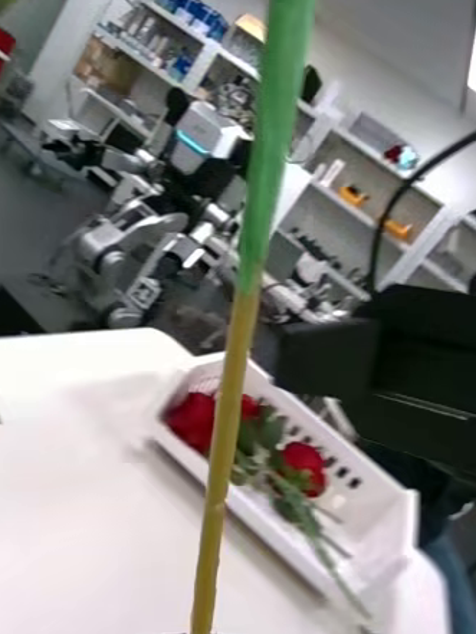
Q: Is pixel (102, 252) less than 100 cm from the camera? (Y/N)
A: N
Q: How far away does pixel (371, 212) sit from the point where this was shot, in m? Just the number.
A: 5.327
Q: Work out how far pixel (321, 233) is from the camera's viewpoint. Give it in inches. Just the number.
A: 212.0
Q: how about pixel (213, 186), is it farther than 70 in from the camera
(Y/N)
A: Y
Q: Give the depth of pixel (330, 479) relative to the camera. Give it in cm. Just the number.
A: 90.5
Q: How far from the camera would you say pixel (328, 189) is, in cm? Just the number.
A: 537.1
